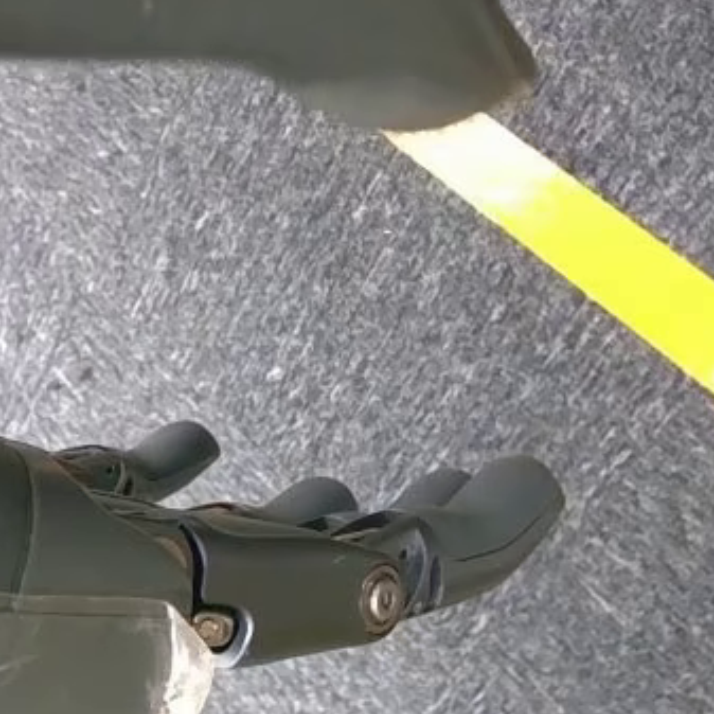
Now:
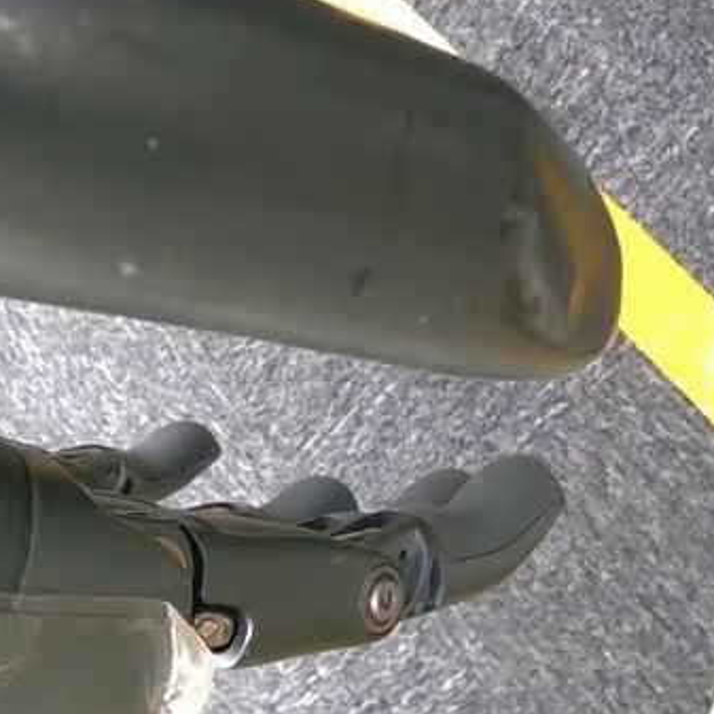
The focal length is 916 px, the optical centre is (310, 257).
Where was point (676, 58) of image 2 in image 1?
[699, 84]
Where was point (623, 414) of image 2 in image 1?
[693, 455]
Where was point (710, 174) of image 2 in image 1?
out of view
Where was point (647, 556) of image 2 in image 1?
out of view
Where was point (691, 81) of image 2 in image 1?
out of view
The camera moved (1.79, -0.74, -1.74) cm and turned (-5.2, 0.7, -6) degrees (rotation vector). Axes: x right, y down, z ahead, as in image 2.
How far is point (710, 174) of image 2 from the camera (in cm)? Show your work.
In image 1: out of view, so can't triangulate
Estimated depth: about 60.2 cm
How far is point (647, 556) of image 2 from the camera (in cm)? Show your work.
In image 1: out of view, so can't triangulate
Estimated depth: about 66.7 cm
